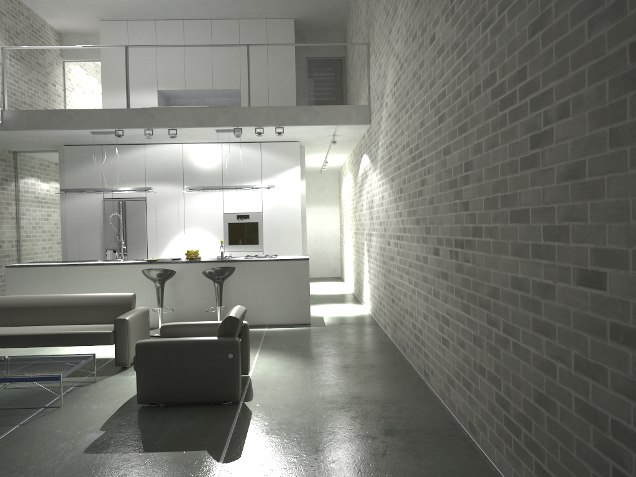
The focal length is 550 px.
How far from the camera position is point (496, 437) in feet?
10.6

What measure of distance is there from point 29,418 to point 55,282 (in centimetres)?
410

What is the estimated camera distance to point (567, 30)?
2274 millimetres

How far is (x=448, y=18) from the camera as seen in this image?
13.2 feet

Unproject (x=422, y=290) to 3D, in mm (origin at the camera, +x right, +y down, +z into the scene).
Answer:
(970, 484, 5137)

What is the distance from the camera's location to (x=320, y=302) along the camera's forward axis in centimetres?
1053

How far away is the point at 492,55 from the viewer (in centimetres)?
314

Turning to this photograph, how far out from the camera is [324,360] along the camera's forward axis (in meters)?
5.91

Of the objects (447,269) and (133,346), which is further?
(133,346)

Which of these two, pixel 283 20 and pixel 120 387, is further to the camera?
pixel 283 20

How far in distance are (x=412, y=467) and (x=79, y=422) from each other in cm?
252

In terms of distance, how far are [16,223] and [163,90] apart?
4.09 m

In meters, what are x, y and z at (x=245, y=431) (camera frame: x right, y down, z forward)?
(-0.51, 1.36, 3.88)

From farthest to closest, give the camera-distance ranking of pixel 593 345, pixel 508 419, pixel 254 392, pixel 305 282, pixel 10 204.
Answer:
pixel 10 204, pixel 305 282, pixel 254 392, pixel 508 419, pixel 593 345

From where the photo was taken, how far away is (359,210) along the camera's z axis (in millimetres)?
10309

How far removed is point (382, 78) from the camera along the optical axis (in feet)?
23.6

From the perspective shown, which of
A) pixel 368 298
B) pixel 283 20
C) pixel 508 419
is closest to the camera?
pixel 508 419

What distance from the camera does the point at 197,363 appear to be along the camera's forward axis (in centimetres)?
444

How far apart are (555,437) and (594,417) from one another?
0.39 m

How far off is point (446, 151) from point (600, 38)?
2.15 m

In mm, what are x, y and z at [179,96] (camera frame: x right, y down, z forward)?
(-3154, -3239, 12571)

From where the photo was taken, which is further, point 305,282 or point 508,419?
point 305,282

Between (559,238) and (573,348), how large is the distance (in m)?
0.46
